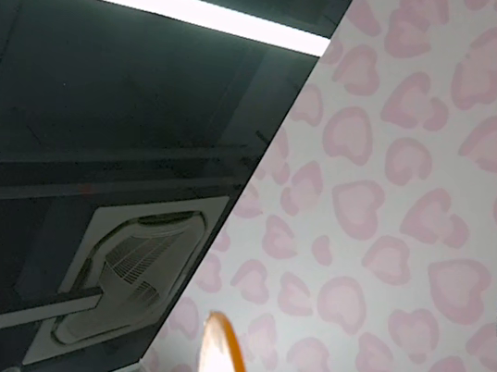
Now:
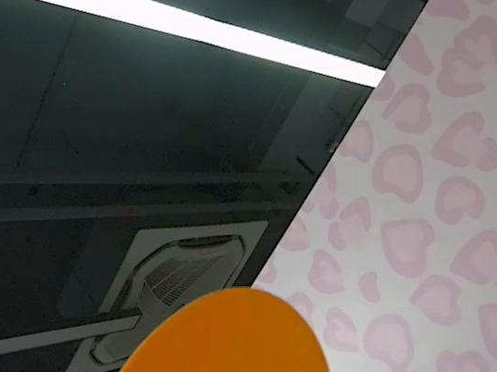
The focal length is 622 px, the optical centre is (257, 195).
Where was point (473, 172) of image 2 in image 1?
[420, 132]
